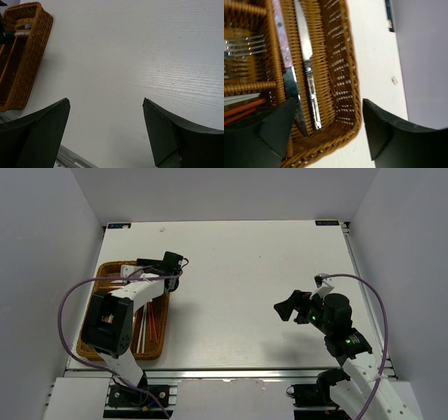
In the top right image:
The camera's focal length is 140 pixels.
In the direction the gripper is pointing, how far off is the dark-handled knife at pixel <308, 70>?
0.084 meters
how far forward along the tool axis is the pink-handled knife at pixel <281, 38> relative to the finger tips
0.068 meters
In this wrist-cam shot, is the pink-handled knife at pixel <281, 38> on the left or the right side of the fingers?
left
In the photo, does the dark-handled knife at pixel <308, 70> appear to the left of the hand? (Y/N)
Y
